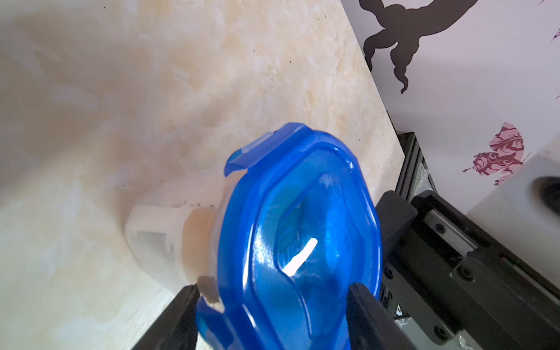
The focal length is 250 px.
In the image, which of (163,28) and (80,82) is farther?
(163,28)

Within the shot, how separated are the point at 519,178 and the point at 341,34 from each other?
0.38m

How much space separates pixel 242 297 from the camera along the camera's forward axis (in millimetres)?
75

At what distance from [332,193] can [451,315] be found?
119 mm

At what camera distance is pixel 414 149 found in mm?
616

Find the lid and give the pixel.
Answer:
(296,253)

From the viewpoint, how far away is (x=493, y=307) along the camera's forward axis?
0.14 m

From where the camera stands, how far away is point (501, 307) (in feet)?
0.46

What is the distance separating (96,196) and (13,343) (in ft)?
0.26

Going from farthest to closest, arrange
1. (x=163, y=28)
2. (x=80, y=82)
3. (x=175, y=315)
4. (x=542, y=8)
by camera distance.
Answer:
(x=542, y=8) → (x=163, y=28) → (x=80, y=82) → (x=175, y=315)

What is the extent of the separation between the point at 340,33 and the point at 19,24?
0.41m

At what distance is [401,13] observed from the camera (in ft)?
1.59

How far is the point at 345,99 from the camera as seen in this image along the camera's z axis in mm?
417

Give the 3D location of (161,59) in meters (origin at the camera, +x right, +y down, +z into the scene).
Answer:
(-0.099, -0.090, 0.202)

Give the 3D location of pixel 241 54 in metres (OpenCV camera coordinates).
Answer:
(-0.042, -0.123, 0.265)

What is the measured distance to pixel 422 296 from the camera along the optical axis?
17.4 cm

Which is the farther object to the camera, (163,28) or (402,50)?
(402,50)

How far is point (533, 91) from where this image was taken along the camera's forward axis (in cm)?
47.0
